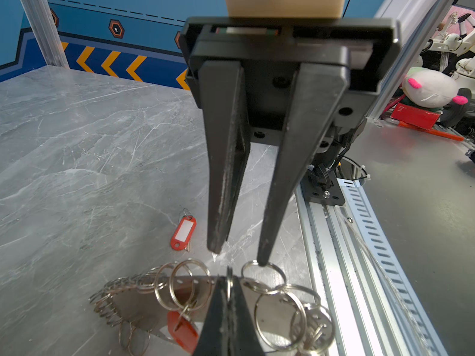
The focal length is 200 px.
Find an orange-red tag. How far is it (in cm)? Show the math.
Location: (184, 231)
Opposite edges: (175, 249), (192, 216)
Size in the image = √((192 - 175)² + (249 - 216)²) = 37 px
True size ≈ 4.8 cm
Distance from the camera = focal length × true size / size in the image = 200 × 4.8 / 37 = 25.9 cm
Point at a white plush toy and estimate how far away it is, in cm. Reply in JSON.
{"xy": [431, 89], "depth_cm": 53.2}
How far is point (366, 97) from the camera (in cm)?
10.3
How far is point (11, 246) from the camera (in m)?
0.231
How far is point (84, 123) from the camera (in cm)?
41.8
